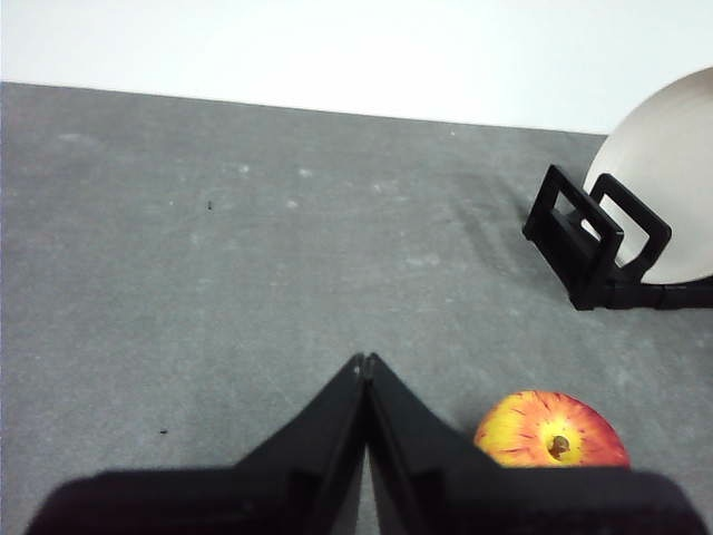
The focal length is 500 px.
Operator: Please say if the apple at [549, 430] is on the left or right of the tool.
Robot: Right
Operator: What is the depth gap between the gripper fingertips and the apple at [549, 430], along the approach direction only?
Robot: 8.8 cm
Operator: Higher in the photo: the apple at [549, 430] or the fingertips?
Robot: The fingertips
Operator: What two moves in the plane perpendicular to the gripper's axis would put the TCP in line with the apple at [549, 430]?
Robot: 8.9 cm right; 8.8 cm down
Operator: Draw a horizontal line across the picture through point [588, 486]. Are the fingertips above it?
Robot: Yes
